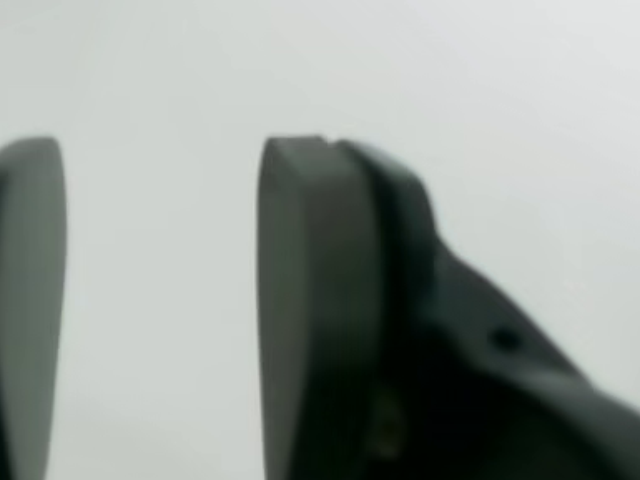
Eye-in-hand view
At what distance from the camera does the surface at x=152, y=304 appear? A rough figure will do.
12 in
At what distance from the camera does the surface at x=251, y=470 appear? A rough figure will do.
11 in
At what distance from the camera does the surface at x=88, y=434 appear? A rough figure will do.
11 in
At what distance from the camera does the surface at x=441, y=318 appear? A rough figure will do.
4 in
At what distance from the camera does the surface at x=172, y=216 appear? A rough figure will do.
12 in
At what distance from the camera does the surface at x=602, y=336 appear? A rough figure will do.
11 in
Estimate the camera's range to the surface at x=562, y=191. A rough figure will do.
12 in
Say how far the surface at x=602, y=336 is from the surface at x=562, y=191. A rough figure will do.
2 in
